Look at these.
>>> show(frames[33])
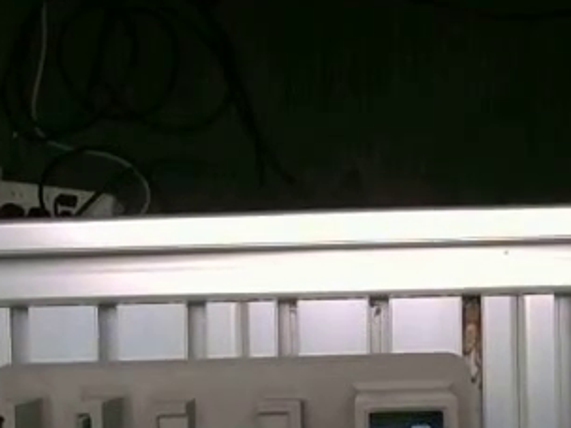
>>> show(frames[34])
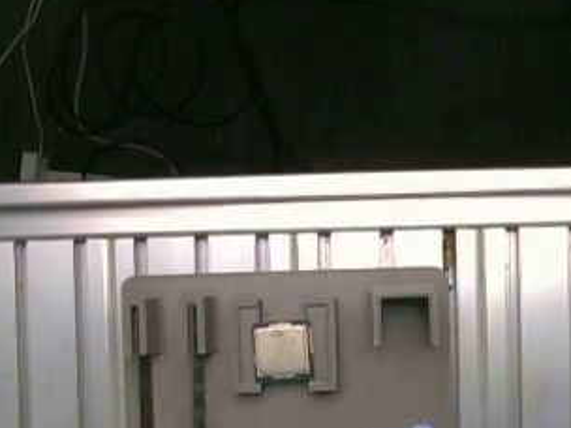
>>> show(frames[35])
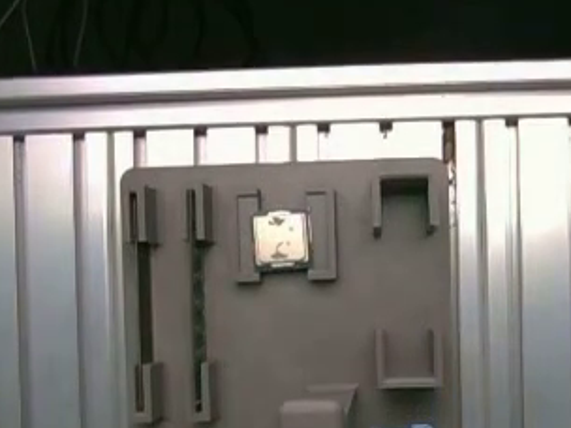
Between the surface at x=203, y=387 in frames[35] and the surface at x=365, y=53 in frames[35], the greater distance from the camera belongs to the surface at x=365, y=53 in frames[35].
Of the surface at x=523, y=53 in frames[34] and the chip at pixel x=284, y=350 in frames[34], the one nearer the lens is the chip at pixel x=284, y=350 in frames[34].
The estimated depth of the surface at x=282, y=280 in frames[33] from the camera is 32.5 centimeters.
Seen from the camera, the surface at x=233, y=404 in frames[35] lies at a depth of 46.4 centimeters.
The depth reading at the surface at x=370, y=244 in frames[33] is 32.1 centimeters.
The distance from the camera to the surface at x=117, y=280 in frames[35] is 49.7 centimeters.
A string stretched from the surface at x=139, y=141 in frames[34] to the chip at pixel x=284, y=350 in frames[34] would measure 99.7 centimeters.
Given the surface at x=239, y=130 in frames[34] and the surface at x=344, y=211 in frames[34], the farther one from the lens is the surface at x=239, y=130 in frames[34].
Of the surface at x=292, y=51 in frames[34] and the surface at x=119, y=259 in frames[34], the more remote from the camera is the surface at x=292, y=51 in frames[34].
